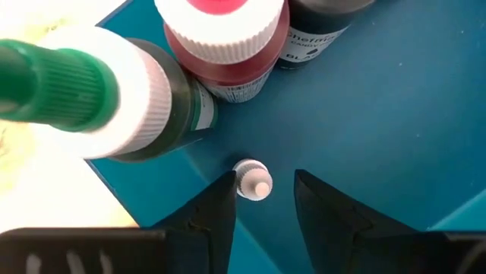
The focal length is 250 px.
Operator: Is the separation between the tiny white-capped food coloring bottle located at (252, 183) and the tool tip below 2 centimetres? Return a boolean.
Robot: true
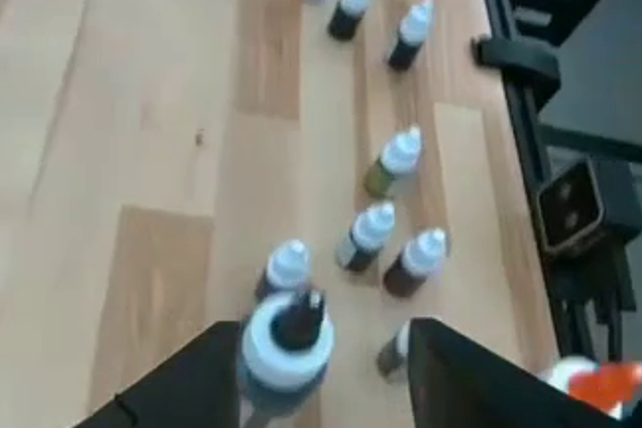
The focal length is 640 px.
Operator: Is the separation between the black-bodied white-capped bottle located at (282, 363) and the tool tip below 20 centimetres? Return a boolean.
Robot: true
